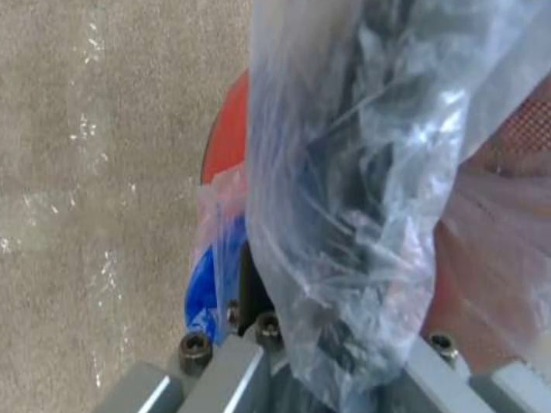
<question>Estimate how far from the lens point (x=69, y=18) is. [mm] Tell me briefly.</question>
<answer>The camera is separated from point (x=69, y=18) by 388 mm.</answer>
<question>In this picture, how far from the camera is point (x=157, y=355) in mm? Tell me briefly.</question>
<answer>Along the camera's viewing axis, point (x=157, y=355) is 421 mm out.</answer>
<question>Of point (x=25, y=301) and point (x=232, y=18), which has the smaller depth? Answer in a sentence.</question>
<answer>When point (x=25, y=301) and point (x=232, y=18) are compared by distance to the camera, the closer is point (x=25, y=301).</answer>
